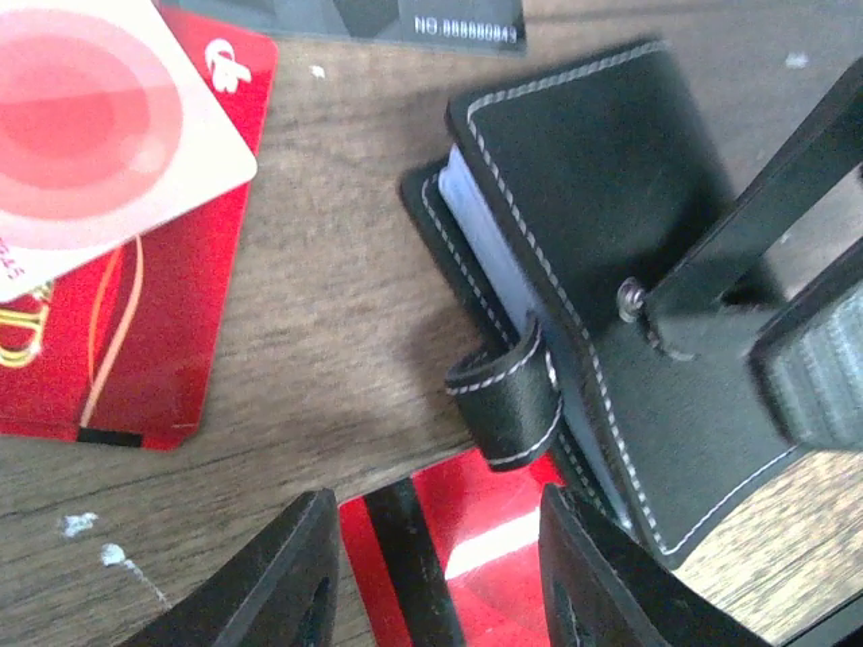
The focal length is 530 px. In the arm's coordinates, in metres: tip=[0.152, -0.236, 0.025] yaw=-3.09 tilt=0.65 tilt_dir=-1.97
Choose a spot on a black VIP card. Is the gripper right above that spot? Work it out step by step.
Black VIP card: at (490, 26)
Going straight down, the gripper lands at: (412, 502)
Offset right in the picture ~ 0.019 m
Offset up in the picture ~ 0.115 m
Picture right, in the arm's axes = (cos(yaw), sin(yaw)) = (cos(-3.09), sin(-3.09)) = (-0.999, -0.052)
Picture up, in the arm's axes = (-sin(yaw), cos(yaw)) = (0.052, -0.999)
Move = offset right * picture right + offset up * picture up = 0.019 * (-0.999, -0.052) + 0.115 * (0.052, -0.999) = (-0.013, -0.116) m
Goal = tip + move = (0.152, -0.236) + (-0.013, -0.116) = (0.139, -0.352) m
Length of the move = sqrt((-0.013)**2 + (-0.116)**2) = 0.117 m
Lined up (within 0.02 m)? 0.117 >= 0.02, so no
